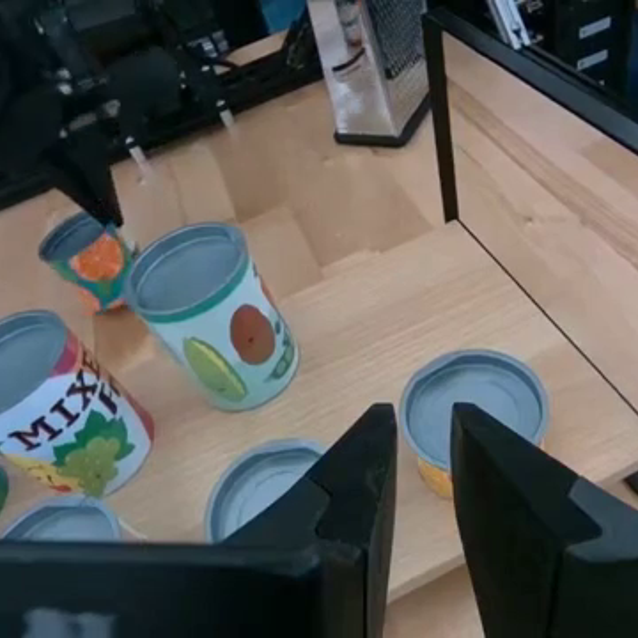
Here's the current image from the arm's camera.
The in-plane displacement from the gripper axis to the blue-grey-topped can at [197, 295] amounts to 92 millimetres left and 25 millimetres down.
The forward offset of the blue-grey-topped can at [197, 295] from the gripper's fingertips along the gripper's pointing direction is 166 millimetres.
